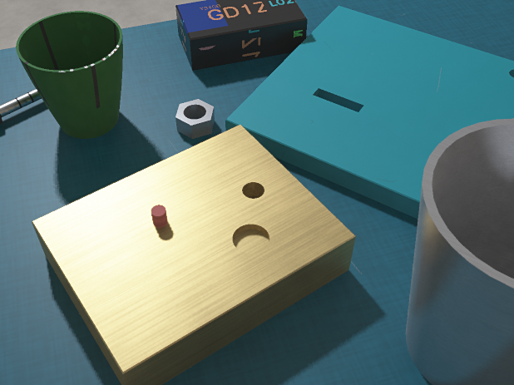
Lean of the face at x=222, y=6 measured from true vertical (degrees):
90
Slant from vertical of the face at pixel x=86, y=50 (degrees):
11
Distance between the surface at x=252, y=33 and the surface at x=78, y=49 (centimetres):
10.2
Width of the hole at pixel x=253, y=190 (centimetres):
1.0
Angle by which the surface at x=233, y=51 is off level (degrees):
90
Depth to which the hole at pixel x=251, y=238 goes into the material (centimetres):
0.4
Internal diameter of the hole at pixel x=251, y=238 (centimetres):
1.6
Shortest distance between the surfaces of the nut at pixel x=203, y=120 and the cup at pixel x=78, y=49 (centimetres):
3.2
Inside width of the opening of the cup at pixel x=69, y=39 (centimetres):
5.0
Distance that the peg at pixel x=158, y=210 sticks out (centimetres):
0.8
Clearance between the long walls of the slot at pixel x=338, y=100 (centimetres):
0.7
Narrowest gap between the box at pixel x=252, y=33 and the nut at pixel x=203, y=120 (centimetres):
3.9
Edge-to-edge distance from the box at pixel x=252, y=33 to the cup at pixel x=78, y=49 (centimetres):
4.8
